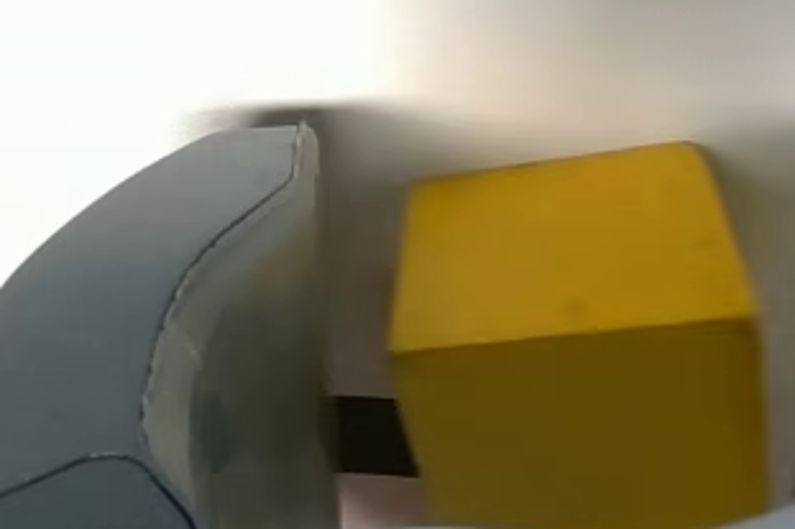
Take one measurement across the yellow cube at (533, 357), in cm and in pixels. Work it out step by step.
True span: about 3.9 cm
Opposite edges: (395, 376), (758, 327)
Span in pixels = sqrt((758 - 395)^2 + (376 - 327)^2) = 366 px
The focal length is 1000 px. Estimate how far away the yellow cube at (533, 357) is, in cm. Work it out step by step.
Depth = focal length * true span / span in pixels = 1000 * 3.9 / 366 = 10.7 cm
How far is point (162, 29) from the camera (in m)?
0.140
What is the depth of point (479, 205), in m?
0.135
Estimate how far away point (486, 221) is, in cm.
13.1
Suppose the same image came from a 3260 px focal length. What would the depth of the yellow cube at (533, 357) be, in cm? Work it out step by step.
Depth = focal length * true span / span in pixels = 3260 * 3.9 / 366 = 34.7 cm
